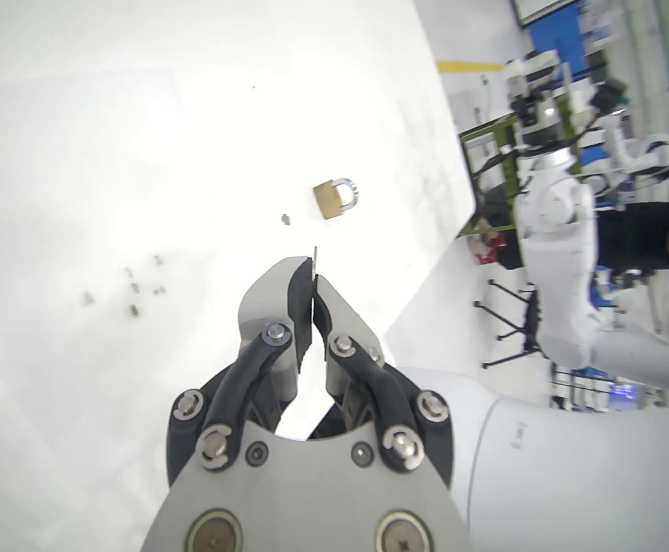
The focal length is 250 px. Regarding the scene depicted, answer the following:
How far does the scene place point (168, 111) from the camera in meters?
0.22

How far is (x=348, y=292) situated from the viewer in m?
0.36

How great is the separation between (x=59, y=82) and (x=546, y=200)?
2.054 feet

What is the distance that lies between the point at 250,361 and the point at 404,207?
44.7 cm

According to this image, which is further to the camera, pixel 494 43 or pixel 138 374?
pixel 494 43

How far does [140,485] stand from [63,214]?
0.23 metres

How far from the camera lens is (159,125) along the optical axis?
0.21 m

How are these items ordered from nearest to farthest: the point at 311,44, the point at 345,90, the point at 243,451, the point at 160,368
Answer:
the point at 243,451
the point at 160,368
the point at 311,44
the point at 345,90

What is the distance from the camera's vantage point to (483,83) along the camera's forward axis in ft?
8.22

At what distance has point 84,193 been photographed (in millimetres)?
182

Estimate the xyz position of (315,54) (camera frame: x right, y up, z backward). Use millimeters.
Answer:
(-2, 308, -329)

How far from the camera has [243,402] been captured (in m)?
0.07

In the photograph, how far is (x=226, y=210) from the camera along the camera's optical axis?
252 millimetres

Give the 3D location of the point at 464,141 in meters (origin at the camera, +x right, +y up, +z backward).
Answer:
(0.963, 0.898, -1.586)

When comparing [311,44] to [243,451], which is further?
[311,44]

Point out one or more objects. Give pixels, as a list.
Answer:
- key [315,261]

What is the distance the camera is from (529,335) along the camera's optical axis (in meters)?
2.09

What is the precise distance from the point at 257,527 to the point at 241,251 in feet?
0.78
